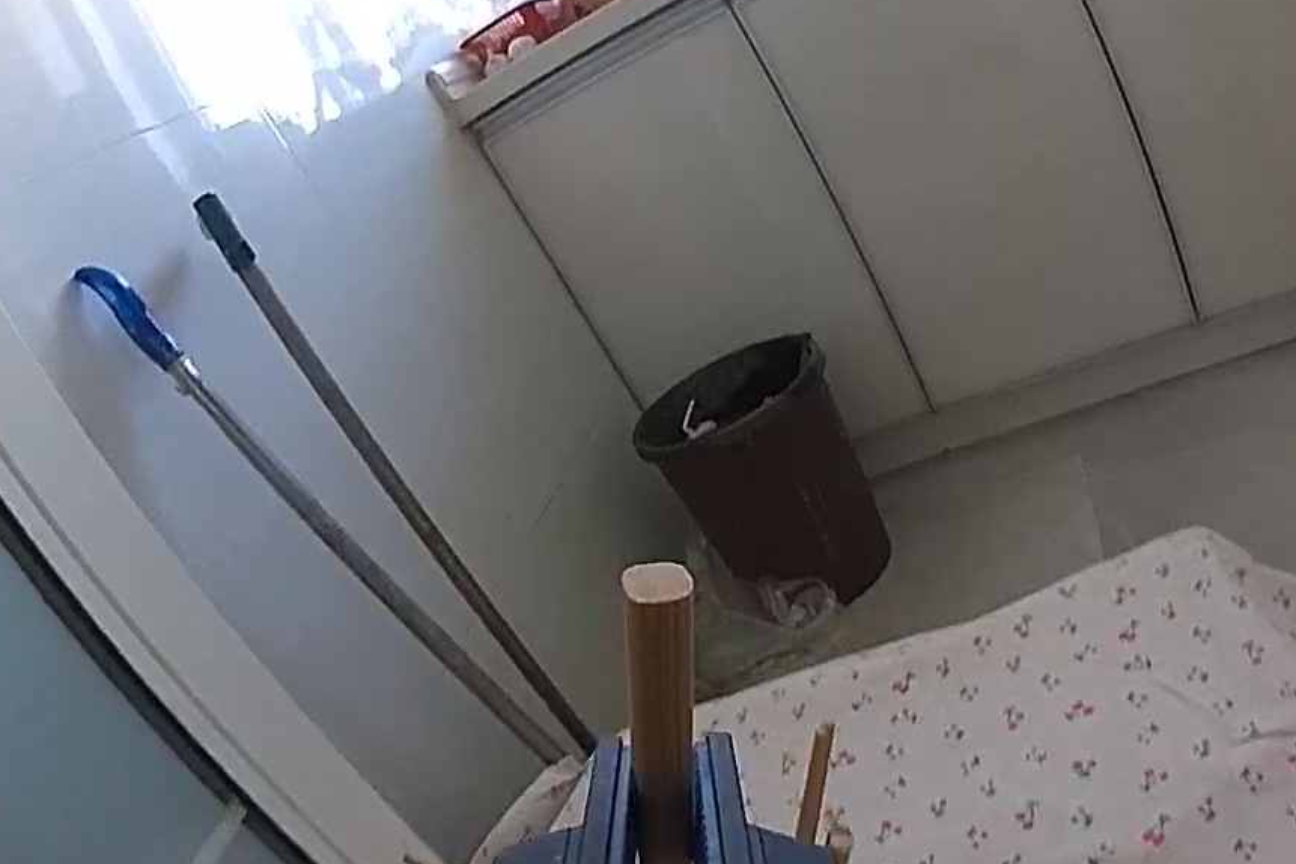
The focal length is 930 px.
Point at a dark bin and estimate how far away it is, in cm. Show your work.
Location: (771, 485)
Edges: (689, 512), (854, 454)
Size in the image = √((854 − 689)² + (512 − 454)²) = 175 px
Actual size ≈ 21.5 cm
Distance from the camera = focal length × actual size / size in the image = 930 × 21.5 / 175 = 114.3 cm
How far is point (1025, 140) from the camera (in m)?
1.02
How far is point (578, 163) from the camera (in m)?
1.19
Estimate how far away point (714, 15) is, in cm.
102.8
